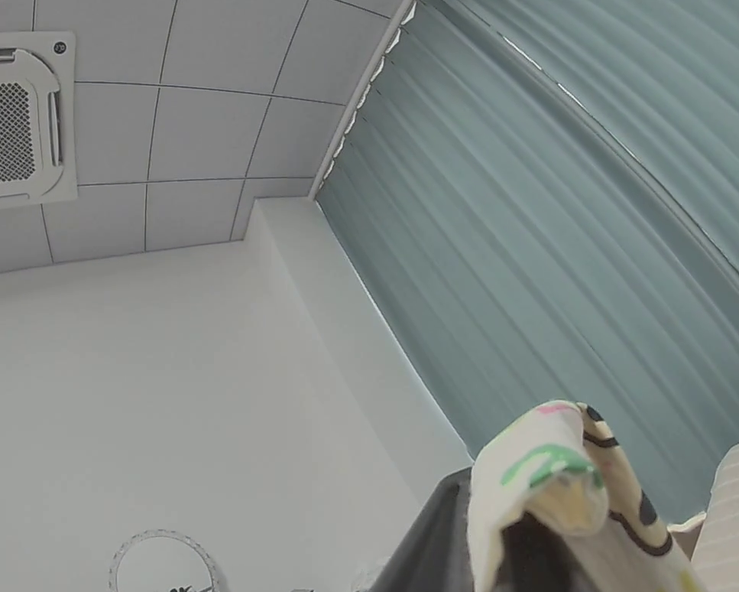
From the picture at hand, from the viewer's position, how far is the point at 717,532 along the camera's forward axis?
0.616m

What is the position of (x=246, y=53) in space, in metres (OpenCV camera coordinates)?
(-0.665, -1.170, 1.787)

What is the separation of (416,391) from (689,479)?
148.9cm

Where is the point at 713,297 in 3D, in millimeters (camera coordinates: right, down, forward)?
(1173, 24, 1036)

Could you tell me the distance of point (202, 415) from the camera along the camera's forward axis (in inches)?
83.91

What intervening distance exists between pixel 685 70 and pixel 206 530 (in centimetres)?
281.5

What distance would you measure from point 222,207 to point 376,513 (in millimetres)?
2110

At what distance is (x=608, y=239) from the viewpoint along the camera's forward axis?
133.3 cm

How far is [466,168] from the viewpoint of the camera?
182.3 cm

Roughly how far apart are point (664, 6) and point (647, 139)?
0.523m

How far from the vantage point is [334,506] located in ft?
6.795

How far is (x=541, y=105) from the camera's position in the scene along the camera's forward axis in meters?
1.425

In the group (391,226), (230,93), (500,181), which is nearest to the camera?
(500,181)

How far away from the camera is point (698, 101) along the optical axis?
3.092 ft

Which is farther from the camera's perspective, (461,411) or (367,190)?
(367,190)

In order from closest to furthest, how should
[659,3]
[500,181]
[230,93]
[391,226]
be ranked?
[659,3], [500,181], [230,93], [391,226]

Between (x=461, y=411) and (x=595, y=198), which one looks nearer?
(x=595, y=198)

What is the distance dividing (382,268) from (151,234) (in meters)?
1.524

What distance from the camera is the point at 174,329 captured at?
7.763ft

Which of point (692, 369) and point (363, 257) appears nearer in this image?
point (692, 369)

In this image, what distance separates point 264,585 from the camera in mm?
1711

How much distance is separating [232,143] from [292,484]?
1910 mm

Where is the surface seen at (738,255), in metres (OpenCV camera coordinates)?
(1.210, -0.120, 0.942)
